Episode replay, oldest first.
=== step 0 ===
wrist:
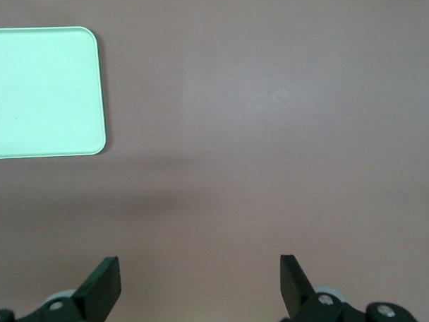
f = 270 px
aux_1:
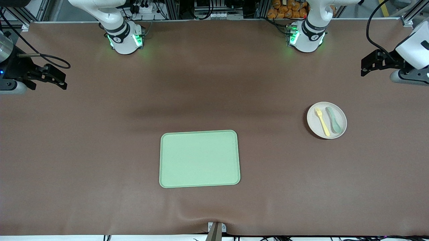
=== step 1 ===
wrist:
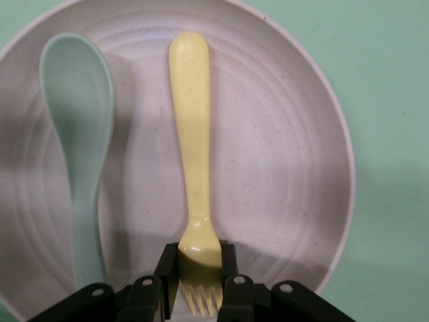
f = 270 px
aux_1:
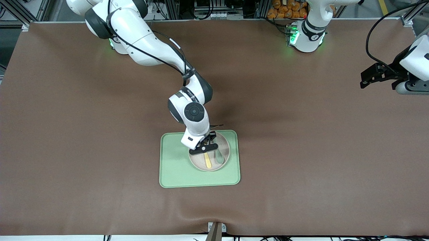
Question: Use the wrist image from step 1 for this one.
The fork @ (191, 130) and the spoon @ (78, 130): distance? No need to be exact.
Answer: approximately 58mm

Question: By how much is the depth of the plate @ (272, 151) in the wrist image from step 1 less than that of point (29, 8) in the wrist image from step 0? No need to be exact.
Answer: 405mm

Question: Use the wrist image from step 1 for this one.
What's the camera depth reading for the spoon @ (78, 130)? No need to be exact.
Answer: approximately 140mm

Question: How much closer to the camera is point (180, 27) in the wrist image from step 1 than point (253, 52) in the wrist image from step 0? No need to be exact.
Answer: 435mm

